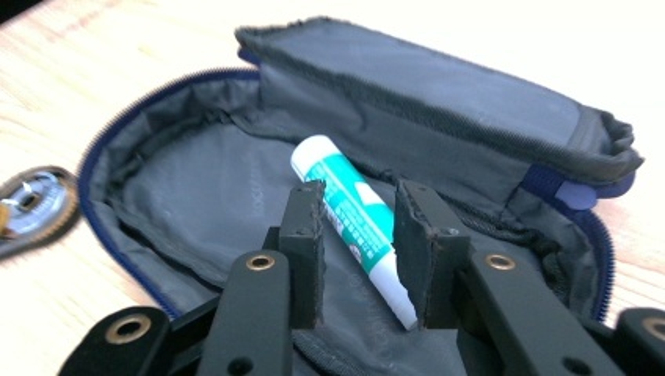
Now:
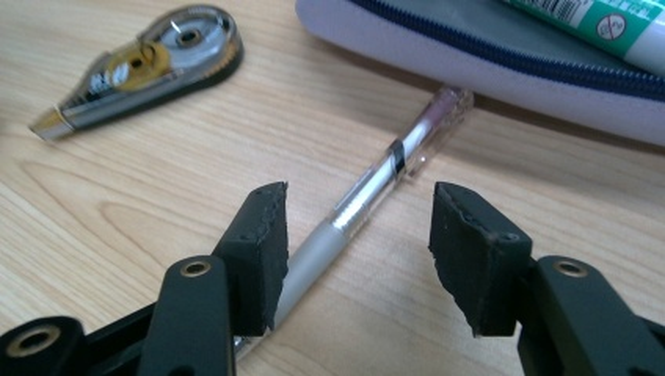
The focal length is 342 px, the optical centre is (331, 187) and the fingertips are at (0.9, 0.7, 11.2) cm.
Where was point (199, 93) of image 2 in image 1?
[31, 252]
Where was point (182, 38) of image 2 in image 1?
[23, 204]
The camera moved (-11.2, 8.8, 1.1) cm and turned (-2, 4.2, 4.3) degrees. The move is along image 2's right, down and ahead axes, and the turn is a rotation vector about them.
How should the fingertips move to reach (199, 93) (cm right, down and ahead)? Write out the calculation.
Match in image 1: (31, 252)
Lens distortion: small
Without the rotation = (31, 252) rotated by (2, -4.2, -4.3) degrees = (-8, 268)
Shift in x = -8 - 199 = -207 px
Pixels from centre = -8 - 331 = -339 px
Depth = (focal length * move right - pixels from centre * move ahead) / shift = (342 * (-11.2) - (-339) * 1.1) / (-207) = (-3830.4 - (-372.9)) / (-207) = -3457.5 / (-207) = 16.7 cm
Right of the camera = (x - centre x) * depth / focal length = (199 - 331) * 16.7 / 342 = -6.4 cm
Down from the camera = (y - centre y) * depth / focal length = (93 - 187) * 16.7 / 342 = -4.6 cm
Offset = (right, down, depth) - fingertips = (-6.4, -4.6, 16.7) - (0.9, 0.7, 11.2) = (-7.3, -5.3, 5.5) cm
Is that point where the fingertips would close? no
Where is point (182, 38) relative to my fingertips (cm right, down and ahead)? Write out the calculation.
Match in image 1: (23, 204)
Lens distortion: small
Without the rotation = (23, 204) rotated by (2, -4.2, -4.3) degrees = (-23, 219)
Shift in x = -23 - 182 = -205 px
Pixels from centre = -23 - 331 = -354 px
Depth = (focal length * move right - pixels from centre * move ahead) / shift = (342 * (-11.2) - (-354) * 1.1) / (-205) = (-3830.4 - (-389.4)) / (-205) = -3441 / (-205) = 16.8 cm
Right of the camera = (x - centre x) * depth / focal length = (182 - 331) * 16.8 / 342 = -7.3 cm
Down from the camera = (y - centre y) * depth / focal length = (38 - 187) * 16.8 / 342 = -7.3 cm
Offset = (right, down, depth) - fingertips = (-7.3, -7.3, 16.8) - (0.9, 0.7, 11.2) = (-8.2, -8.0, 5.6) cm
Is that point where the fingertips would close? no
